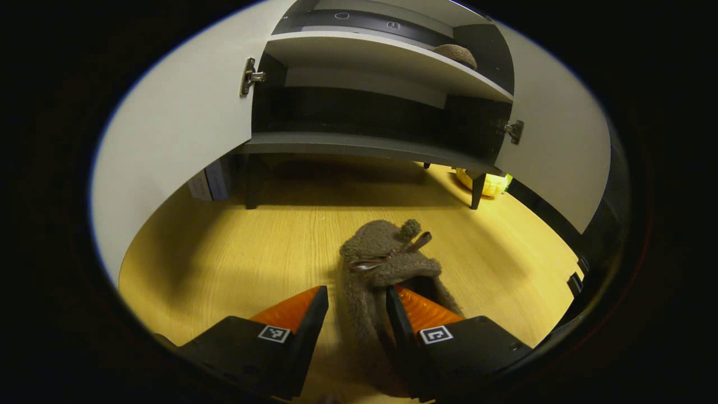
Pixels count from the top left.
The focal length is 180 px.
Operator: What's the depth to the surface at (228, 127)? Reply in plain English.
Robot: The range from the camera to the surface at (228, 127) is 0.131 meters.
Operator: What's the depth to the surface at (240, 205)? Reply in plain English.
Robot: The range from the camera to the surface at (240, 205) is 0.269 meters.
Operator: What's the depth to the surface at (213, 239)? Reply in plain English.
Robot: The range from the camera to the surface at (213, 239) is 0.191 meters.
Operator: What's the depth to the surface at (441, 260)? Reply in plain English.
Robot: The range from the camera to the surface at (441, 260) is 0.225 meters.
